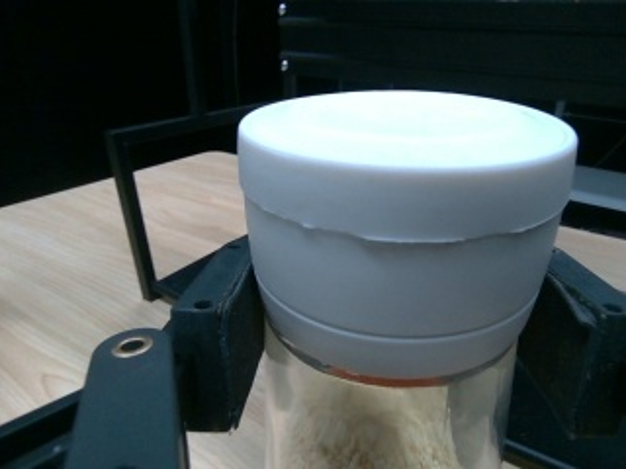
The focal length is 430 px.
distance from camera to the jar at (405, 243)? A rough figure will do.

57 mm.

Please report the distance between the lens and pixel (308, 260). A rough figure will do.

64 mm.

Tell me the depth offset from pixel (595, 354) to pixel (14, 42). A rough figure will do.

924 mm.

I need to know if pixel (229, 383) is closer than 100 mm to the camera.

Yes.

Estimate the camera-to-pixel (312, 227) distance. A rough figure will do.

61 mm.

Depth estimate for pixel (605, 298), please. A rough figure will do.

70 mm.

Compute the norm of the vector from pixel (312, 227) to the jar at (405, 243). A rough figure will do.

13 mm.

